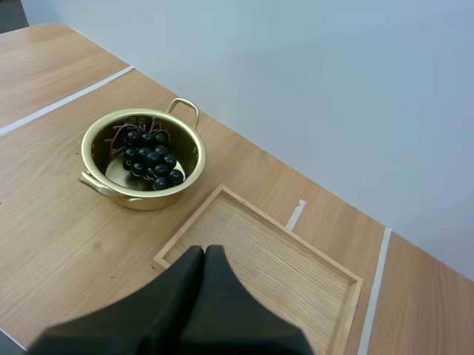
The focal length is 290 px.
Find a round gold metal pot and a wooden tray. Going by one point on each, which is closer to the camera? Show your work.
Round gold metal pot: at (122, 190), depth ≈ 33.9 cm
Wooden tray: at (295, 280), depth ≈ 41.1 cm
Compare the depths: 33.9 < 41.1
Closer to the camera: round gold metal pot
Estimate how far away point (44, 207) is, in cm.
38.2
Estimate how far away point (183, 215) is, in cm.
43.4
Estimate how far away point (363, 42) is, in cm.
36.6
